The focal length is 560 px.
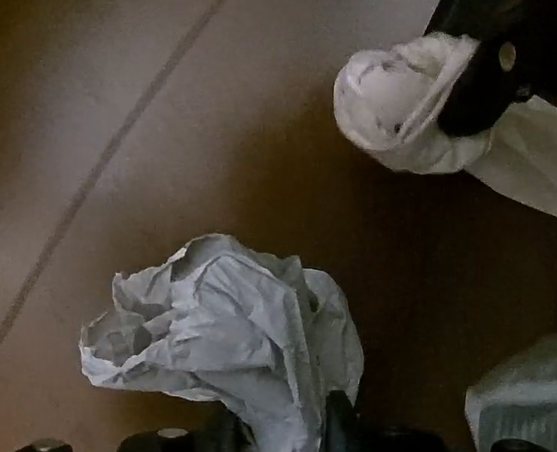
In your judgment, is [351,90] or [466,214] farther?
[466,214]

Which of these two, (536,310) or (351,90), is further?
(536,310)

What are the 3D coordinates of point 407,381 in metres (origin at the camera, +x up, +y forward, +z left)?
(-0.058, 0.202, -0.048)

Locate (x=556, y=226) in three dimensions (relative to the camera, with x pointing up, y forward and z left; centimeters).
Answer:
(0.1, 22.3, -11.9)

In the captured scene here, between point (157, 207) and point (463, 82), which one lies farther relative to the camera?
point (157, 207)

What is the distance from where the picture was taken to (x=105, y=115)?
201 mm

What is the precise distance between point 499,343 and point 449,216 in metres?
0.054

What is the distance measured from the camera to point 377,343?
202 mm

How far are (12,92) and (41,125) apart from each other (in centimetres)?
2.0

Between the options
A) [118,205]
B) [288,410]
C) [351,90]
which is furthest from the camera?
[118,205]

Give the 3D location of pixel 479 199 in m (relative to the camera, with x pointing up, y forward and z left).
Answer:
(0.012, 0.219, -0.081)

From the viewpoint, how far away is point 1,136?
19.3 centimetres

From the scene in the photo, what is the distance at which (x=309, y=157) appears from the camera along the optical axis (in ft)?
0.690

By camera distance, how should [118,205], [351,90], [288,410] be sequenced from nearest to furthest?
[288,410]
[351,90]
[118,205]

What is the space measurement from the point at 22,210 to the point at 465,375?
6.98 inches

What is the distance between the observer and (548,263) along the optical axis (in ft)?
0.721

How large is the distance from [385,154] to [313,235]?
0.053 m

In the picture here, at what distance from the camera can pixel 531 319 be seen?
0.702 ft

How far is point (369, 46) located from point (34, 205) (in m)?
0.145

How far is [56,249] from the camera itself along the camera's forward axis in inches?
7.47

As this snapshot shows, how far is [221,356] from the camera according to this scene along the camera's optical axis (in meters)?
0.122

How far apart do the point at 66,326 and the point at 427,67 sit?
14.4 centimetres

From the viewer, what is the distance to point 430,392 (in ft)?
0.663
